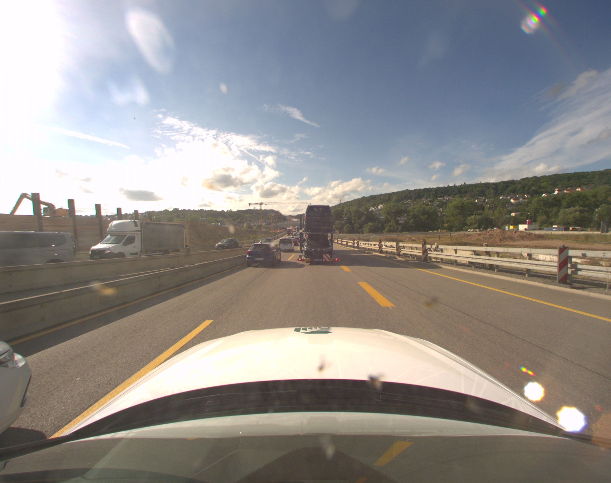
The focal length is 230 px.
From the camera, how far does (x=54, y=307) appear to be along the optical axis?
167 inches

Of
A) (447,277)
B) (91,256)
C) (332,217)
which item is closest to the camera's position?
(447,277)

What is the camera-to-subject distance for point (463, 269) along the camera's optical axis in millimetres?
10735

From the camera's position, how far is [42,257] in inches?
369

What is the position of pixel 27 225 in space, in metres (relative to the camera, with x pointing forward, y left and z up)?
(20.24, 24.98, 1.28)

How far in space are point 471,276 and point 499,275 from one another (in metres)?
0.90

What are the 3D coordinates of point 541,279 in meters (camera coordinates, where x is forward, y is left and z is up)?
(7.87, -7.96, -1.34)

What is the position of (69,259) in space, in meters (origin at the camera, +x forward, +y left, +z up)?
(10.29, 10.82, -0.85)

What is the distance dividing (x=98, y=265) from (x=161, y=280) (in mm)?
4545

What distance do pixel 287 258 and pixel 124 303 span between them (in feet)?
45.6

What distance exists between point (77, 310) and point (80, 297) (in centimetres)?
26

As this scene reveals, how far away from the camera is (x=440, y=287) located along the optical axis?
714cm

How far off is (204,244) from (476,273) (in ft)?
129

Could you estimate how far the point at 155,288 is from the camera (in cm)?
686

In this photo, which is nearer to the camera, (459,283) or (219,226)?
(459,283)

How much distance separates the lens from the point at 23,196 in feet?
173

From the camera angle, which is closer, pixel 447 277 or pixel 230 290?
pixel 230 290

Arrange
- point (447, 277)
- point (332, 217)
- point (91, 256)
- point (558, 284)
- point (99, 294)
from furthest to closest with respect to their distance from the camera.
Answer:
point (332, 217), point (91, 256), point (447, 277), point (558, 284), point (99, 294)

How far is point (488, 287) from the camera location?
7149 millimetres

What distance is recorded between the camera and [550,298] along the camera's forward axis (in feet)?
18.9

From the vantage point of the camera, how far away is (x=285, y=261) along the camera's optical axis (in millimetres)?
16780

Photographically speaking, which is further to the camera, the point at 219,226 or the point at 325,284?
the point at 219,226

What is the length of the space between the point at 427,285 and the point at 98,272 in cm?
1274
